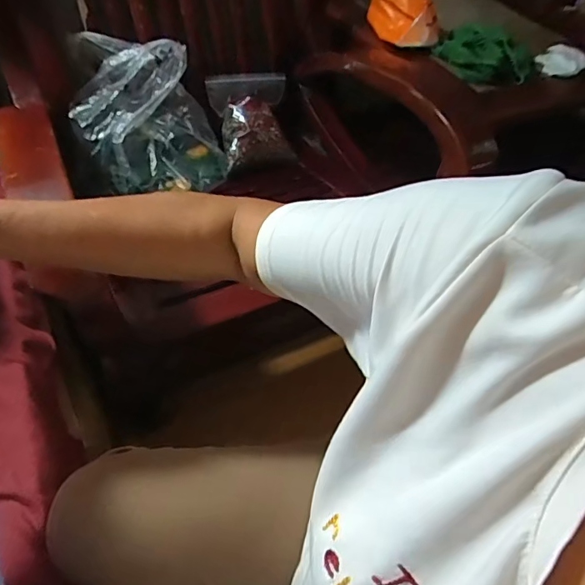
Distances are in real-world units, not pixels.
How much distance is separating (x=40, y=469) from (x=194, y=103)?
72.8 cm

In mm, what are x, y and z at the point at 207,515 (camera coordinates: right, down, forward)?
(-77, 201, 433)

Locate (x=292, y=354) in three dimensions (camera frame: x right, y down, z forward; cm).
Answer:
(-0.1, 12.9, 99.3)

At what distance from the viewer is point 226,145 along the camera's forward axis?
100.7 cm

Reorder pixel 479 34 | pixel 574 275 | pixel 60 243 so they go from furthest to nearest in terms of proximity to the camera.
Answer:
pixel 479 34 → pixel 60 243 → pixel 574 275

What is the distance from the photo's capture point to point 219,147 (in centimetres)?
100.0

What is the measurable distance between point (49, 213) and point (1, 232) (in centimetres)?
3.7

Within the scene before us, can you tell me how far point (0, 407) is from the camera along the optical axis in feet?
1.626

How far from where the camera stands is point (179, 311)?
2.347ft

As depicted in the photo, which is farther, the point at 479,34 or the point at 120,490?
the point at 479,34

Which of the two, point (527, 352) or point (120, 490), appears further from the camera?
point (120, 490)

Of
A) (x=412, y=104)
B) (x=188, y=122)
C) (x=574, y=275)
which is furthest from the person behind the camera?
(x=188, y=122)

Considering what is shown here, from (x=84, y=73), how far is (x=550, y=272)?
2.911ft

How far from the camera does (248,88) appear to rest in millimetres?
998

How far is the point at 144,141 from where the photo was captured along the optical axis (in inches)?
36.22

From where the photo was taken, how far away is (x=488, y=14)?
98.8 centimetres

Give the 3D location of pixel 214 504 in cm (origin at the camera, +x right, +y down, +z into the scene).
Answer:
(-7.1, 19.4, 43.8)

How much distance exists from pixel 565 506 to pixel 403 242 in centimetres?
14.8

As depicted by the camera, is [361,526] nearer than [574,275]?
No

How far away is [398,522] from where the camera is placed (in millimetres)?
261

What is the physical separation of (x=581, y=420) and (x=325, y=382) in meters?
0.874

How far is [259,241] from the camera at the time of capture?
1.245 ft

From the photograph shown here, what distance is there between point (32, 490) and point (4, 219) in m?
0.259
